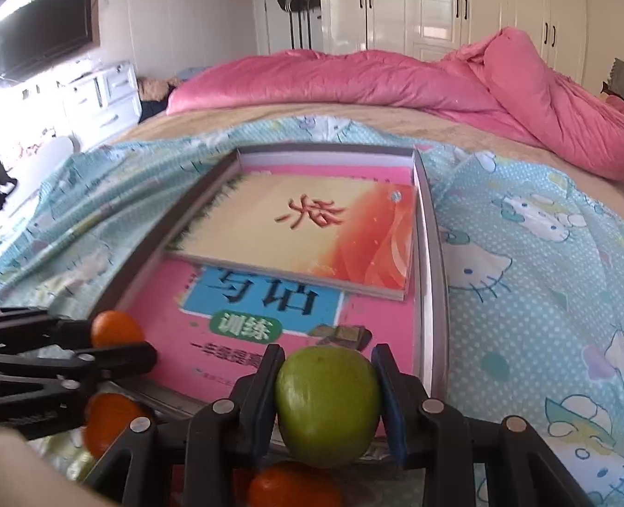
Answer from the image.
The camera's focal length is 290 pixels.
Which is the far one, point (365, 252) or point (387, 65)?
Point (387, 65)
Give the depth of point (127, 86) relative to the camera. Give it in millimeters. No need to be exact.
1193 millimeters
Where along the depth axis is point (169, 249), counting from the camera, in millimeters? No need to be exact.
230 millimeters
